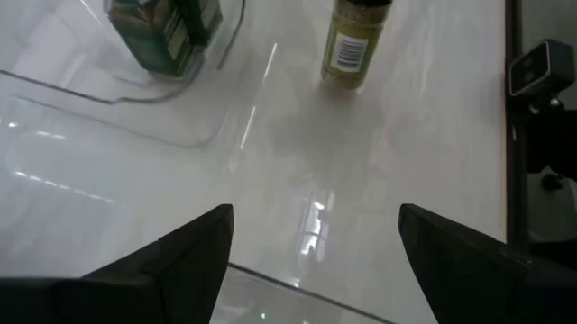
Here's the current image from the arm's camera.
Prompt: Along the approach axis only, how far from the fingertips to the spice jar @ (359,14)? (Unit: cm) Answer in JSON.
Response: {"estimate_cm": 14.9}

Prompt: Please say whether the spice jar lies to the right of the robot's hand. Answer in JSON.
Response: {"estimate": true}

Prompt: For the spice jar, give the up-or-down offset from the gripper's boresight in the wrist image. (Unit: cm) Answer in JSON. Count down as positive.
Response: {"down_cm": -8.7}

